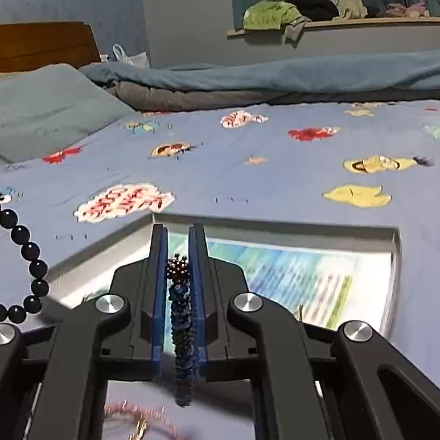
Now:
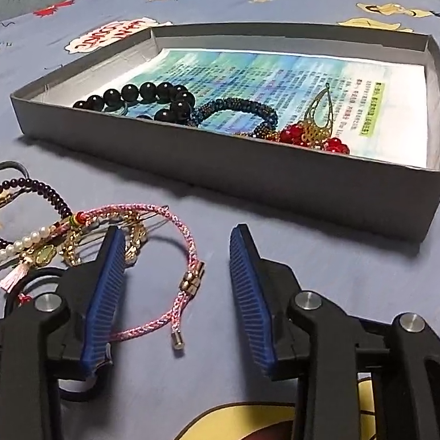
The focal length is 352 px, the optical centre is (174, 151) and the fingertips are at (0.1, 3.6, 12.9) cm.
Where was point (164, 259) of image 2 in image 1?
out of view
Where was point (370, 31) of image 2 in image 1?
[347, 219]
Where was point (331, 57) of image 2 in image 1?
[309, 251]
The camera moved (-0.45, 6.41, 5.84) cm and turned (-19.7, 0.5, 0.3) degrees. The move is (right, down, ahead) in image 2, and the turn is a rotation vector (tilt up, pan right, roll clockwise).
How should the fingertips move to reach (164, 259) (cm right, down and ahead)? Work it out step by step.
In image 1: out of view, so can't triangulate
Depth ≈ 13.8 cm
Right of the camera ≈ -0.4 cm
Down from the camera ≈ 4.4 cm
From the fingertips = (right, down, depth) − fingertips = (-0.4, 4.4, 13.8) − (0.1, 3.6, 12.9) = (-0.5, 0.8, 0.9) cm
Would the fingertips close on that exact spot? maybe
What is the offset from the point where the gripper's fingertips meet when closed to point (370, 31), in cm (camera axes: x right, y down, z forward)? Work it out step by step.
In image 1: (347, 219)
Lens distortion: too large to triangulate
Depth ≈ 24.2 cm
Right of the camera ≈ 16.0 cm
Down from the camera ≈ -9.9 cm
From the fingertips = (right, down, depth) − fingertips = (16.0, -9.9, 24.2) − (0.1, 3.6, 12.9) = (15.9, -13.5, 11.3) cm
Would the fingertips close on that exact spot? no
